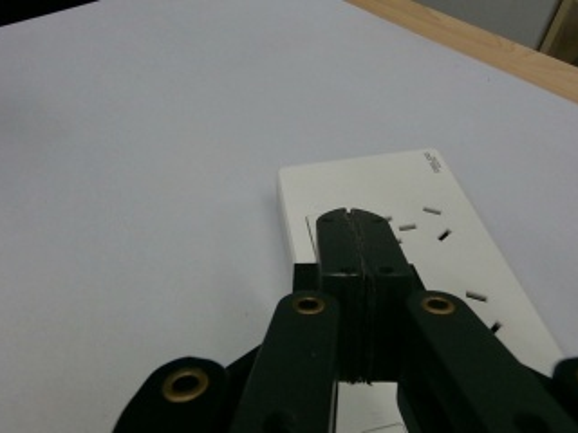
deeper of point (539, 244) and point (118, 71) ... Point (118, 71)
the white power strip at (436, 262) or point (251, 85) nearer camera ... The white power strip at (436, 262)
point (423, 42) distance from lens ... 32.2 cm
